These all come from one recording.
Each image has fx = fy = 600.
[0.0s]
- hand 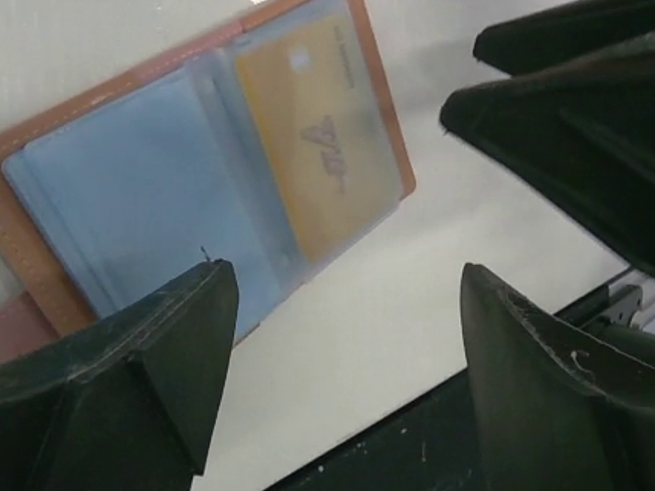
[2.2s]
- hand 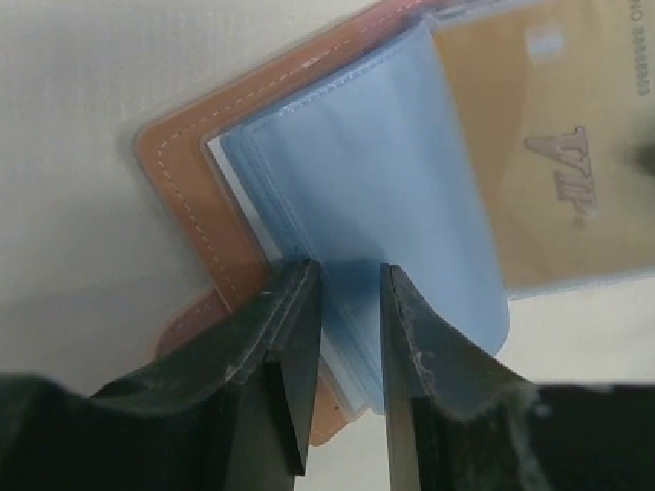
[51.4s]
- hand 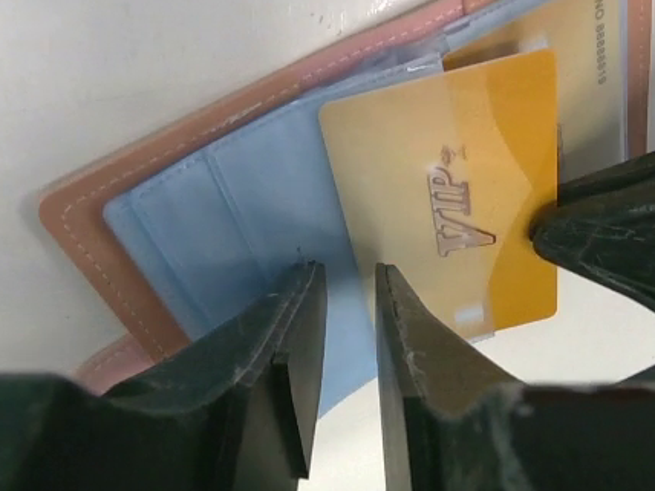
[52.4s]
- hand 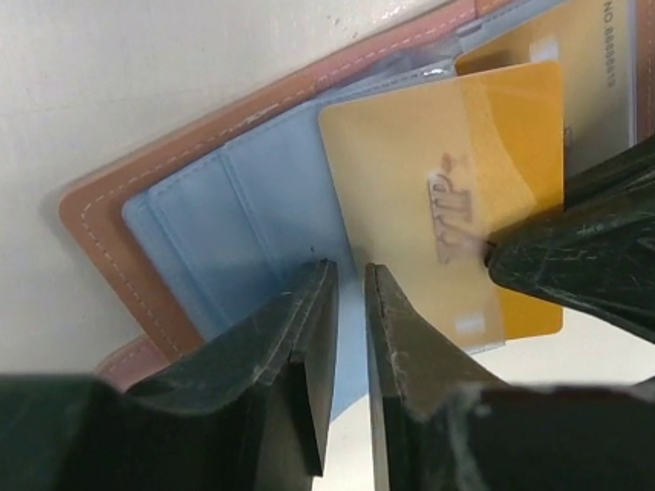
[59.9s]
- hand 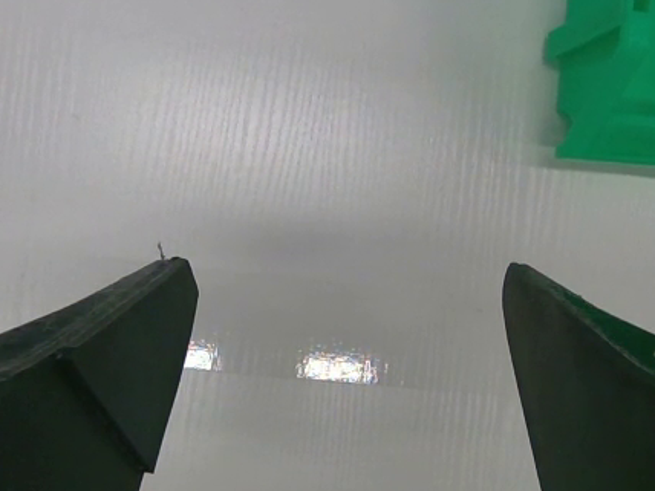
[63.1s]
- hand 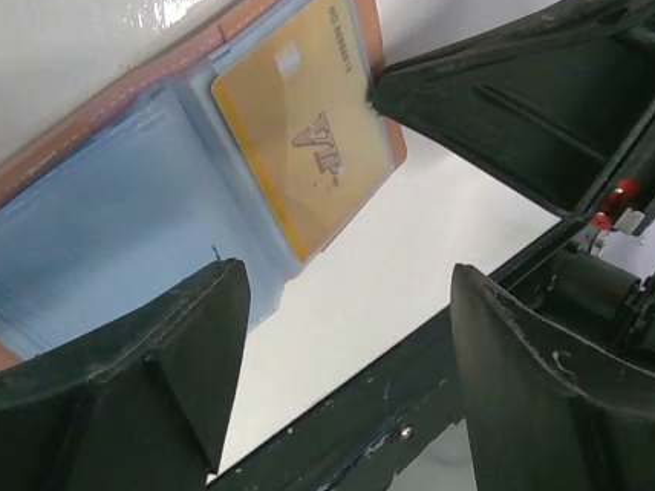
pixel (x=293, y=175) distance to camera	20.4 cm.
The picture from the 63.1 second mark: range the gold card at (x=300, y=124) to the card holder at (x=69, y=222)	7.8 cm.
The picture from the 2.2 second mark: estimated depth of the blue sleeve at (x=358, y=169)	14.7 cm.
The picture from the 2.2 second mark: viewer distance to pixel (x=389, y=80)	14.2 cm.
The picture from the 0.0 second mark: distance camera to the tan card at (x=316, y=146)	23.1 cm.
